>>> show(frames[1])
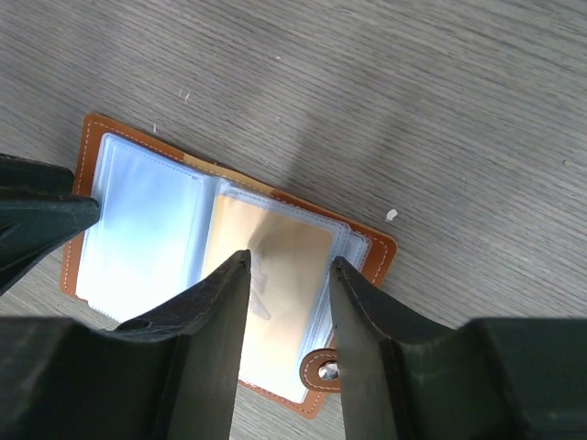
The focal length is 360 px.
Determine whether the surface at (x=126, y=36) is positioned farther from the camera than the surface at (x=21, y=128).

no

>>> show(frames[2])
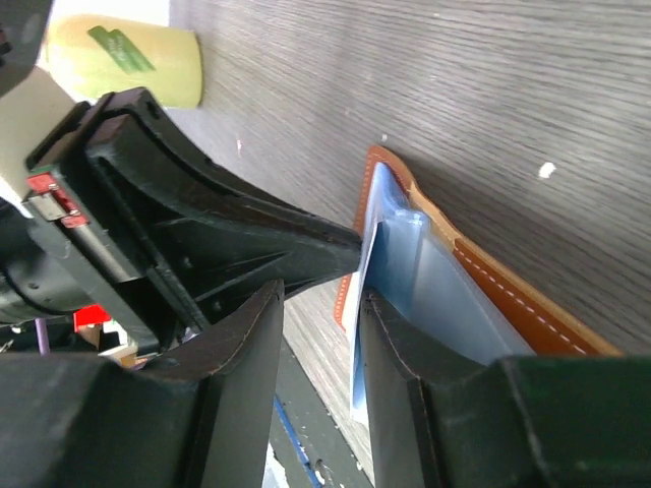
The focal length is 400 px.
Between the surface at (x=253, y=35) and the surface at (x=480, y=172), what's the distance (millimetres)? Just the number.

236

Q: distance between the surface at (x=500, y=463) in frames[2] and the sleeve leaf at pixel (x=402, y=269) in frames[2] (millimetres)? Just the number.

105

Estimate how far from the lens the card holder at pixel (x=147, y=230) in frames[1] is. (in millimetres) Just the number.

173

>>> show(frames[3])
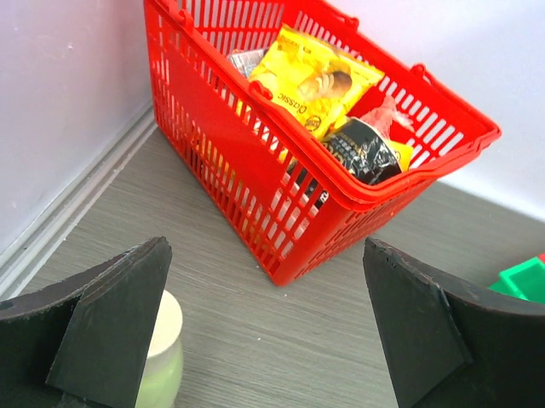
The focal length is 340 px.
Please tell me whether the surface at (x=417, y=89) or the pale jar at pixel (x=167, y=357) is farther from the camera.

surface at (x=417, y=89)

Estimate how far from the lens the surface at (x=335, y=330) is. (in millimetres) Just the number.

440

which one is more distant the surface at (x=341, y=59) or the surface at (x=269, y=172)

surface at (x=341, y=59)

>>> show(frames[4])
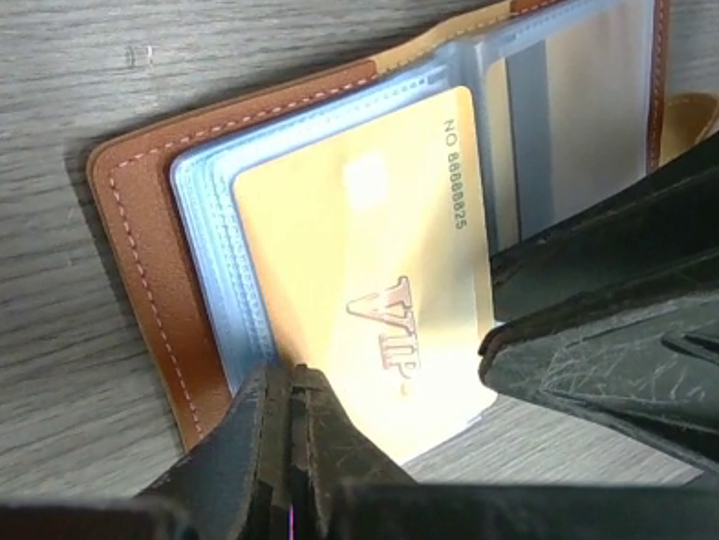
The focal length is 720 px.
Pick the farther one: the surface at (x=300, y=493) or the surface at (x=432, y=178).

surface at (x=432, y=178)

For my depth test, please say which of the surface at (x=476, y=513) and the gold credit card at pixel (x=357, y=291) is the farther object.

gold credit card at pixel (x=357, y=291)

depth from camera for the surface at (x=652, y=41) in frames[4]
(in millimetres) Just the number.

192

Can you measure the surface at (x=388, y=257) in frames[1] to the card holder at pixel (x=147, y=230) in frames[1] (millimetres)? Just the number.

113

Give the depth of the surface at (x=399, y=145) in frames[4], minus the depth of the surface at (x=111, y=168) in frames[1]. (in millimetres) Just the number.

-26

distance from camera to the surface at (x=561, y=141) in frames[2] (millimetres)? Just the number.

118

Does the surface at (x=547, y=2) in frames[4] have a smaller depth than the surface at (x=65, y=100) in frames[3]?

yes

